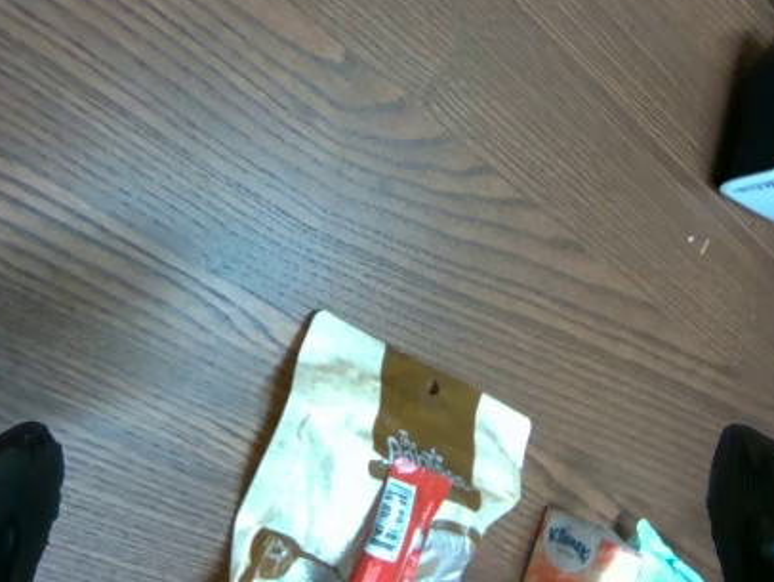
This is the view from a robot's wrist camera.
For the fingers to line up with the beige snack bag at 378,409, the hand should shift 0.001 metres right.
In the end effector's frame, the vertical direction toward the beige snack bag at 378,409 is down.
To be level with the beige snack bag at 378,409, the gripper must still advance 0.151 metres.
